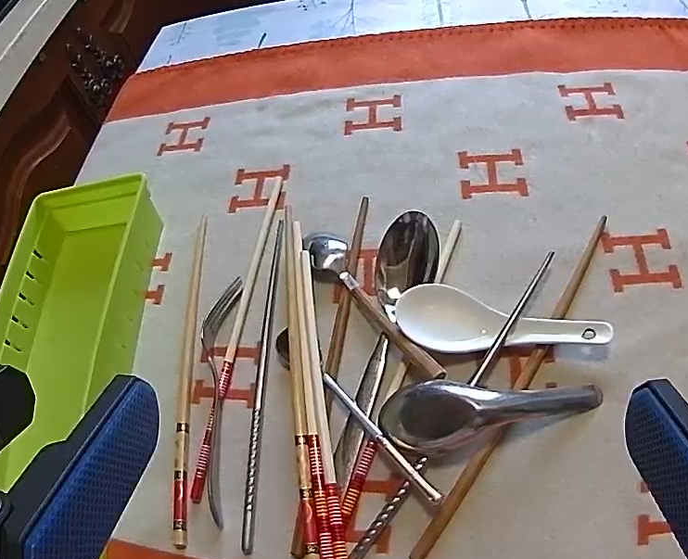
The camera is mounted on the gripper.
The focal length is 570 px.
Comparing the cloth @ 553,149 and the point at 553,442, the more distant object is the cloth @ 553,149.
Along the camera's viewing axis, the point at 493,532 is 26.7 cm out.
The vector from the cloth @ 553,149 to the point at 20,277 has a length of 42.3 cm.
The distance between the lens and the point at 150,41 is 83.2 cm.
